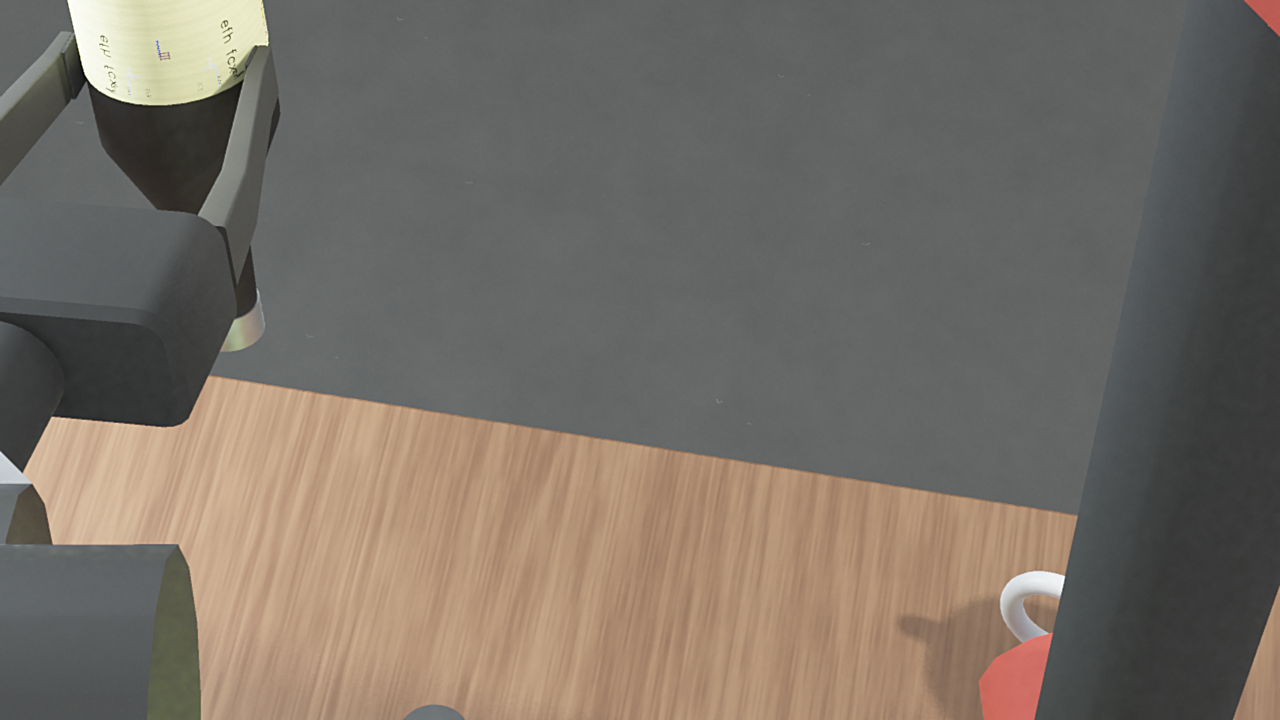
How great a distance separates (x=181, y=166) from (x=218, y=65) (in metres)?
0.05

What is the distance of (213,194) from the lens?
1.08 m

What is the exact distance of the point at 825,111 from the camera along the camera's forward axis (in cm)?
224.2

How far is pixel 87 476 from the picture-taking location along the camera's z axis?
1.33 m

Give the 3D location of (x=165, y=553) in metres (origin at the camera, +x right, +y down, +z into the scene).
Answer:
(-0.126, 0.051, 0.757)

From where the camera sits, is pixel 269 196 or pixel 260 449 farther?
pixel 269 196

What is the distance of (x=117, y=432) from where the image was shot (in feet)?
4.41

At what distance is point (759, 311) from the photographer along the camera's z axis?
84.20 inches

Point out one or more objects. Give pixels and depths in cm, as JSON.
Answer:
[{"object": "bottle", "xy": [173, 103], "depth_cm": 114.5}]

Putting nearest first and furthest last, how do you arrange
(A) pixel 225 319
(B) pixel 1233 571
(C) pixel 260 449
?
(B) pixel 1233 571
(A) pixel 225 319
(C) pixel 260 449

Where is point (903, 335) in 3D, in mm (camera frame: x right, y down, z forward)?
(196, -18, 2129)

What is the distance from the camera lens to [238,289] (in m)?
1.24

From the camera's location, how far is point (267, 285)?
7.030 ft

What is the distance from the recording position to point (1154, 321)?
0.81m

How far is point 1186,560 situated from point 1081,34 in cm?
144.6

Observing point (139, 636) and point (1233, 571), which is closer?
point (139, 636)

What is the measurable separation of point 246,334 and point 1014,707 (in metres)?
0.38

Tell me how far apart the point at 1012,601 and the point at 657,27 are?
1.12 meters
